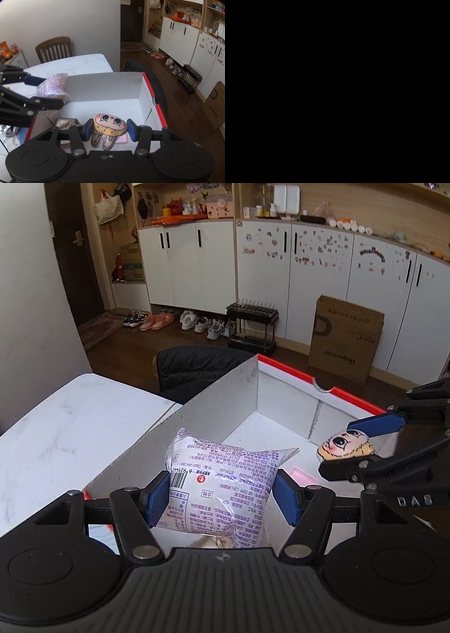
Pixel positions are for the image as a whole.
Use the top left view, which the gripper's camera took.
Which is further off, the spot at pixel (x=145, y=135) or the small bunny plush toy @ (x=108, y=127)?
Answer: the small bunny plush toy @ (x=108, y=127)
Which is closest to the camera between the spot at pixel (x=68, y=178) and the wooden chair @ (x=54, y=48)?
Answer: the spot at pixel (x=68, y=178)
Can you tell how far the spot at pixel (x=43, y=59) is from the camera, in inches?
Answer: about 43.4 in
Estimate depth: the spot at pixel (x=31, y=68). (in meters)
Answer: about 0.567 m
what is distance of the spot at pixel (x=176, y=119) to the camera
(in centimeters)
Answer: about 110.2 cm
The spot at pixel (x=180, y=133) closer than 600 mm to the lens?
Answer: no
